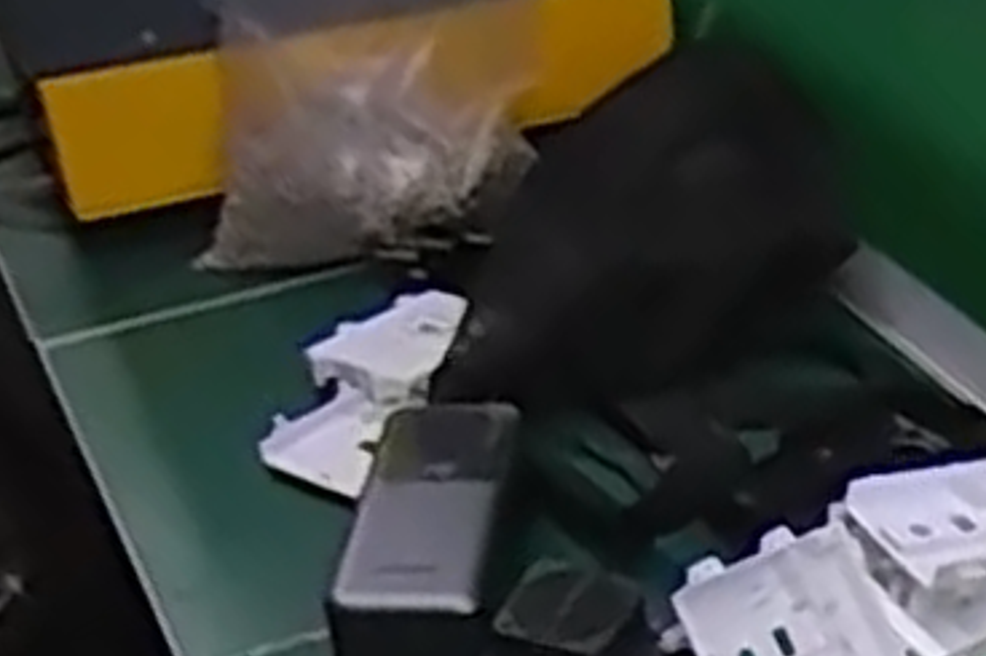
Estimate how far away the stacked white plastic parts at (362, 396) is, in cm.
78.9
